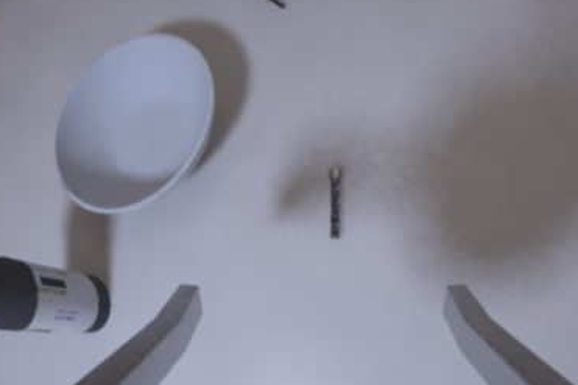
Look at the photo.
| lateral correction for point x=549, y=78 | right |
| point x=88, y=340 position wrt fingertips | left by 17.0 cm / down by 8.9 cm / forward by 6.5 cm |
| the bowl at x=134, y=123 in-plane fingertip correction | left by 14.5 cm / up by 5.5 cm |
